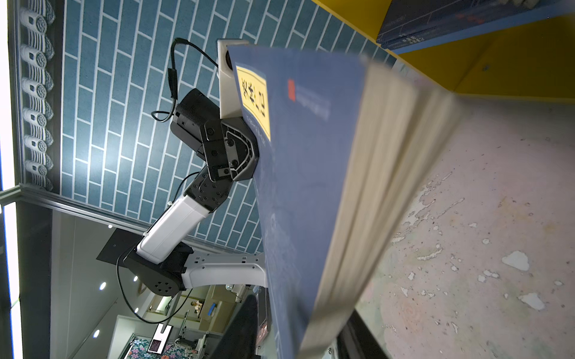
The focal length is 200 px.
camera distance: the point at <395, 315> less than the point at <136, 135>?
[A] No
[B] Yes
B

How far does the point at <497, 322> sit from the point at <449, 338>?
[A] 5.6 cm
[B] 10.6 cm
[C] 2.9 cm
A

What is the distance between the camera and the point at <446, 166>?
[A] 32.1 cm
[B] 21.2 cm
[C] 48.6 cm
A

Can you tell if the point at <497, 322> is closer to the camera than the point at <157, 45>?
[A] Yes
[B] No
A

What's the depth to the point at <449, 338>?
[A] 44.0 cm
[B] 24.2 cm
B

How far apart are the point at <446, 166> and the point at <395, 315> in real space, point to point?
[A] 246.8 cm
[B] 51.3 cm
[C] 112.5 cm
[D] 23.4 cm
D

